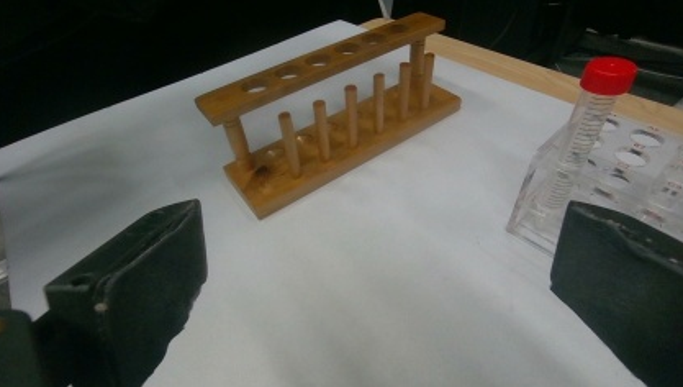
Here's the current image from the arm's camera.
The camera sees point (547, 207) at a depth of 9.1 inches.
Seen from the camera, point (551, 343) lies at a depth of 8.0 inches.
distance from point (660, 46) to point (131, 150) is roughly 89.3 inches
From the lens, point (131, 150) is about 14.9 inches away.
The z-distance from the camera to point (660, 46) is 66.1 inches.
